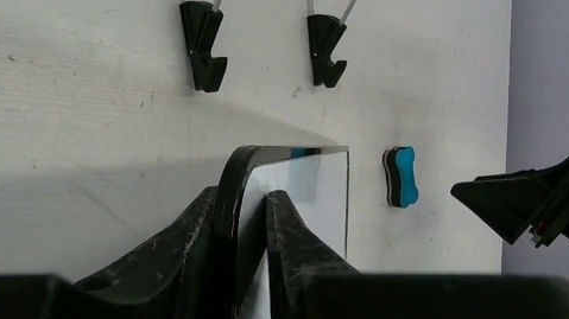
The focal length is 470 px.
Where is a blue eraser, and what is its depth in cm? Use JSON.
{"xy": [398, 159], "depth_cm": 54.7}
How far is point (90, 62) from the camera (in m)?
0.331
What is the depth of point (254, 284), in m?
0.131
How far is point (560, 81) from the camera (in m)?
0.770
